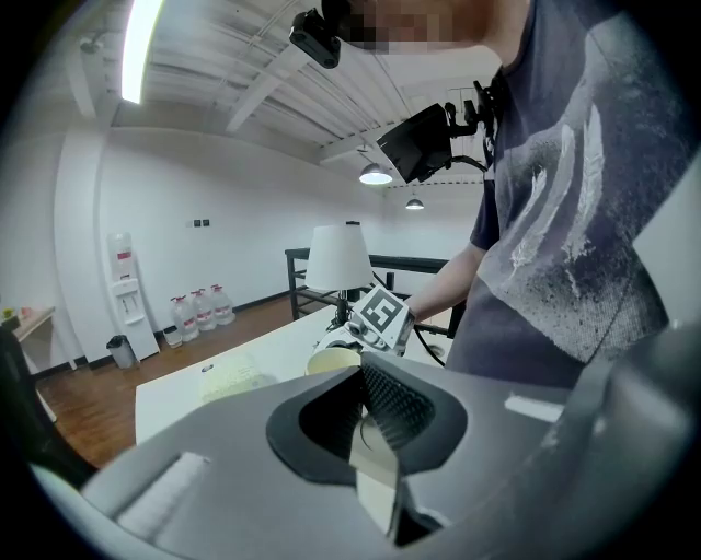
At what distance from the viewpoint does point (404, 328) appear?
23.1 cm

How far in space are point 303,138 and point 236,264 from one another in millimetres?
2595

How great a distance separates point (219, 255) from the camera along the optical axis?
1.967 meters

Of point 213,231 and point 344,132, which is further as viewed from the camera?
point 344,132

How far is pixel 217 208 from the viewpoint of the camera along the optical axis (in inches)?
72.03

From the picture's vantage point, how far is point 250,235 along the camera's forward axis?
229.5cm

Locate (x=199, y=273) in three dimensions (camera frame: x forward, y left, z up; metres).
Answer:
(1.768, 2.100, 0.040)

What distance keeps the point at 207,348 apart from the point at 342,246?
208.5 centimetres

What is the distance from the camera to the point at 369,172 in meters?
2.195

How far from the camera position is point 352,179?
3.954 meters

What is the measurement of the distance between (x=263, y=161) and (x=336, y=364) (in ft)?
10.438

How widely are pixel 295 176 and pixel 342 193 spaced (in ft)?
4.349

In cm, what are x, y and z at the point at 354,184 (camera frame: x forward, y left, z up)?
(407.1, 1.7, 246.9)

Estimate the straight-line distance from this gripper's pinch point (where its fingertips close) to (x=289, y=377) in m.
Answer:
0.360

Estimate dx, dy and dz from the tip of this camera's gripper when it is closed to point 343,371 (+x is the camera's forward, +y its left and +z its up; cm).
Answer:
(-1.5, 1.5, -0.5)

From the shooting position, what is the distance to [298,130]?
2.259 metres

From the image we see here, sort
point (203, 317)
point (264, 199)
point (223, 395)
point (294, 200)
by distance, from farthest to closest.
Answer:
point (294, 200) > point (264, 199) > point (203, 317) > point (223, 395)

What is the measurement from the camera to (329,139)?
8.663 feet

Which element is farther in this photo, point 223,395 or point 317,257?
point 317,257

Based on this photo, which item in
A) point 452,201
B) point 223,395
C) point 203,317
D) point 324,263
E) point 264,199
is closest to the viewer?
point 223,395

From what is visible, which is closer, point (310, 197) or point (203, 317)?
point (203, 317)

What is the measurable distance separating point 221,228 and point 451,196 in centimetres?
521.0

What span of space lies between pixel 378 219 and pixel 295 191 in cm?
310.8

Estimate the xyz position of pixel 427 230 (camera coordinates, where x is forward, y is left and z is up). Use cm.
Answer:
(433.2, -203.1, 131.0)

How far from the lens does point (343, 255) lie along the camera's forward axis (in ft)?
1.423

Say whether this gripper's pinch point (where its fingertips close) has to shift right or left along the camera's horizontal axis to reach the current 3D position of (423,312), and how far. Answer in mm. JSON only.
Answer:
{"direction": "right", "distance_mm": 135}

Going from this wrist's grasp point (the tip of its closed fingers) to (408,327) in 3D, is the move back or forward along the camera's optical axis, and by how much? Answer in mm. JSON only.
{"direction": "forward", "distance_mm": 133}
